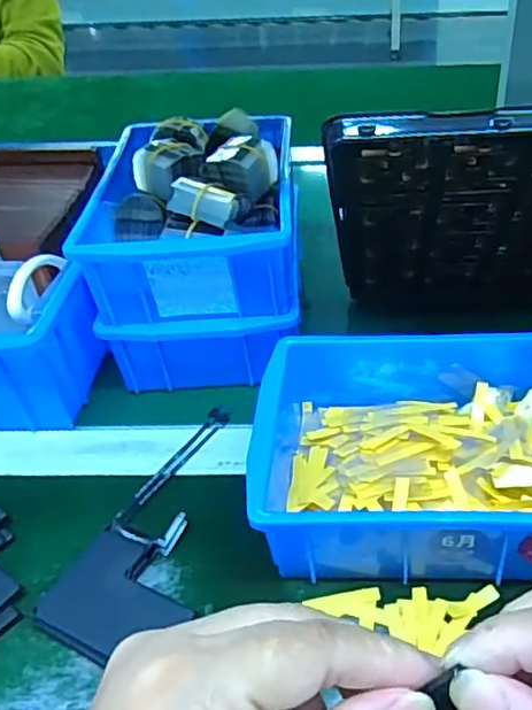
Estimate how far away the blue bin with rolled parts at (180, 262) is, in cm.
46.0
